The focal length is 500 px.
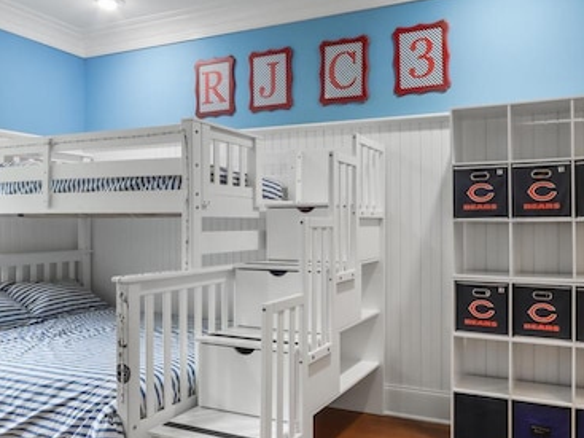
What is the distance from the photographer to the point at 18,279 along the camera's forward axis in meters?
3.80

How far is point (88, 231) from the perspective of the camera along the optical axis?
423 centimetres

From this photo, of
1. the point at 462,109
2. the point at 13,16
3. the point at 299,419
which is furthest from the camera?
the point at 13,16

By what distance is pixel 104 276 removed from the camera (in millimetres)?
4171

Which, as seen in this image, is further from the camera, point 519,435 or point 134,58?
point 134,58

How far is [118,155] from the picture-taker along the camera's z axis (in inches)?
170

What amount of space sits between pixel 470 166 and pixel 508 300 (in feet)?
2.32

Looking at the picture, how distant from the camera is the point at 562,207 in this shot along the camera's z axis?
7.57 ft

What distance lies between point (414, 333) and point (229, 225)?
4.68 feet

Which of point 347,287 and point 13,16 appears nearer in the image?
point 347,287

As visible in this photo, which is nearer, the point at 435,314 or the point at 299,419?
the point at 299,419

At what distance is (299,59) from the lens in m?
3.47

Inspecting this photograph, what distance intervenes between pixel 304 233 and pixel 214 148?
2.12 ft

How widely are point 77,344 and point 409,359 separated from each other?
6.14ft

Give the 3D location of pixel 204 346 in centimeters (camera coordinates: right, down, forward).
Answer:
(-38, 57, 230)

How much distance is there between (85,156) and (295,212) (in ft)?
6.57

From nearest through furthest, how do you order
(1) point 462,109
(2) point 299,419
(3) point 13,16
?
1. (2) point 299,419
2. (1) point 462,109
3. (3) point 13,16

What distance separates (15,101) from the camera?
157 inches

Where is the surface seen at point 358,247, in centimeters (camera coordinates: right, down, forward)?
(38, 16, 276)

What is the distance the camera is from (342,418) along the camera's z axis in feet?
9.90

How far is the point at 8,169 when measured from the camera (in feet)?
10.0

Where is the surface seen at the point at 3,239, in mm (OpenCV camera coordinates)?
(-2012, 153, 3864)

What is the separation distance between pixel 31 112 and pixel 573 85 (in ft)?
12.4
